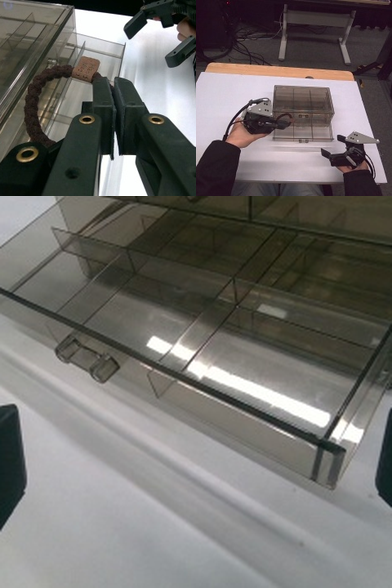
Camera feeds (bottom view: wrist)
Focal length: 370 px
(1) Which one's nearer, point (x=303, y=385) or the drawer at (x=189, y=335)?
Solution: That's point (x=303, y=385).
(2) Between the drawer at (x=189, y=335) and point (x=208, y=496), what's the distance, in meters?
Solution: Approximately 0.109 m.
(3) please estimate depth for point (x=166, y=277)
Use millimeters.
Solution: Roughly 234 mm from the viewpoint.
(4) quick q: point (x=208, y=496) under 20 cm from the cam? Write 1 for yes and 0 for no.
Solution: 1
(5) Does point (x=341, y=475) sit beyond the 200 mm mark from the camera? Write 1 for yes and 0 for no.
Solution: 0
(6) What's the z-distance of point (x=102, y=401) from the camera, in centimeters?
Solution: It's about 20.7 cm away.
